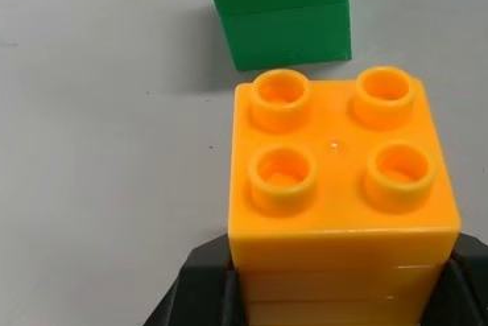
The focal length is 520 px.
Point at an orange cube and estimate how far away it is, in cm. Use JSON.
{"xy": [342, 206], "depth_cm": 7.6}
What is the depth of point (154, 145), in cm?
14.3
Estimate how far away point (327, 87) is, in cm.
9.0
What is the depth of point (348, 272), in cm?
8.1
